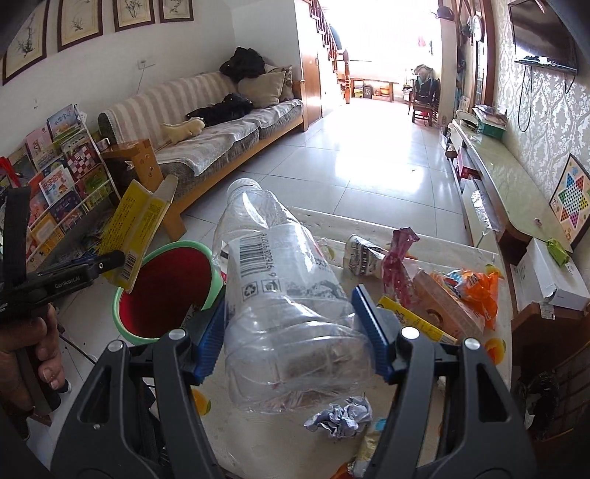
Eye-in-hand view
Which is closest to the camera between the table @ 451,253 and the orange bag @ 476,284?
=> The orange bag is closest.
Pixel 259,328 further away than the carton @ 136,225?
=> No
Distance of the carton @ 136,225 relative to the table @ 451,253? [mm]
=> About 545 millimeters.
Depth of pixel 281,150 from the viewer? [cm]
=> Around 198.2 centimeters.
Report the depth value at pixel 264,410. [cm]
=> Looks like 7.1 centimeters.
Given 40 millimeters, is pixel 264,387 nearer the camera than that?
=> No
